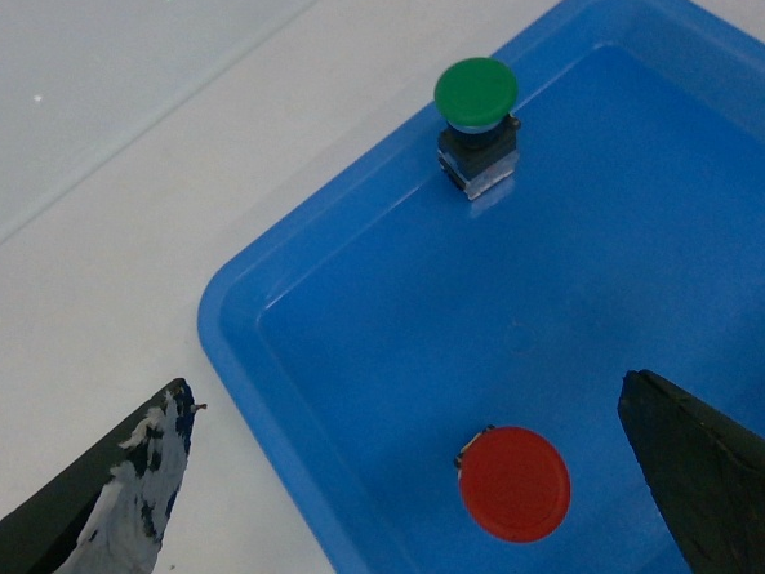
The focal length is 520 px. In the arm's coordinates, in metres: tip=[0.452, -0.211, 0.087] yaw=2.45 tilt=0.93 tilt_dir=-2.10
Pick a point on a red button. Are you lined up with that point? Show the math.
Red button: at (515, 484)
Where the gripper would land if it went straight down: (463, 447)
Error right in the image ≈ 0.020 m
Error up in the image ≈ -0.017 m
Image right, in the arm's axes = (cos(yaw), sin(yaw)) = (cos(2.45), sin(2.45)) = (-0.770, 0.638)
Image up, in the arm's axes = (-sin(yaw), cos(yaw)) = (-0.638, -0.770)
Move = error right · image right + error up · image up = 0.020 · (-0.770, 0.638) + (-0.017) · (-0.638, -0.770) = (-0.005, 0.026) m
Goal = tip + move = (0.452, -0.211) + (-0.005, 0.026) = (0.447, -0.185) m
Distance to move = √((-0.005)² + 0.026²) = 0.026 m
Lined up (within 0.02 m)? 0.026 ≥ 0.02, so no
